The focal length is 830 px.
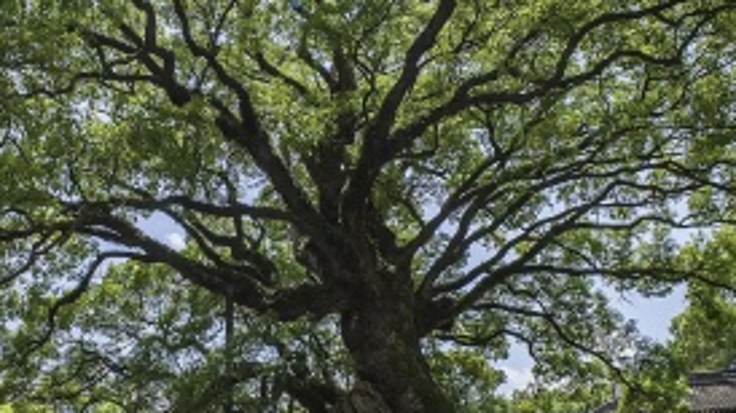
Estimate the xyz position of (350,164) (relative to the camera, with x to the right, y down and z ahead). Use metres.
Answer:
(-0.40, -0.74, 15.41)

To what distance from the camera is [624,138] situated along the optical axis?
1482cm

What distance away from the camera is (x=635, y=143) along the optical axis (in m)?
14.9

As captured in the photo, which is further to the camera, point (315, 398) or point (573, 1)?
point (315, 398)

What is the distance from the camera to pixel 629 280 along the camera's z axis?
1728cm

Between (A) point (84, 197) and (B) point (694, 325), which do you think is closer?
(A) point (84, 197)

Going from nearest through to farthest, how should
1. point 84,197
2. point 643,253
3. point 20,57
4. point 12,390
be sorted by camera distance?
point 20,57
point 84,197
point 12,390
point 643,253

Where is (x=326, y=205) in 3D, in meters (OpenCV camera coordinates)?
(-0.80, -0.01, 14.63)

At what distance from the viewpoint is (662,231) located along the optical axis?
1849 cm

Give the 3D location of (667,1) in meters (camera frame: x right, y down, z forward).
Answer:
(4.11, -2.86, 12.69)

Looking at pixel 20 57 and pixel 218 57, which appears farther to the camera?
pixel 218 57

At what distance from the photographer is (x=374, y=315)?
14530 millimetres

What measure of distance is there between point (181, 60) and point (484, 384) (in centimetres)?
1360

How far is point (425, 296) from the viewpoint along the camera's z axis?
1601cm

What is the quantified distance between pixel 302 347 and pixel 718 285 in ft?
27.1

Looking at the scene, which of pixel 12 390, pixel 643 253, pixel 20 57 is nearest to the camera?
pixel 20 57

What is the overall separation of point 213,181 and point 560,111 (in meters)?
6.46

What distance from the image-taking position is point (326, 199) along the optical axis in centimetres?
1460

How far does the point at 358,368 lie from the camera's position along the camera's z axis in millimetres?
14598

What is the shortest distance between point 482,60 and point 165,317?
8.70 m

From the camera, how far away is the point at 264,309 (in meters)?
14.1

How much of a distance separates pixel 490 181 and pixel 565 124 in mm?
1592

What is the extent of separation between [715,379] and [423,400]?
71.8 ft
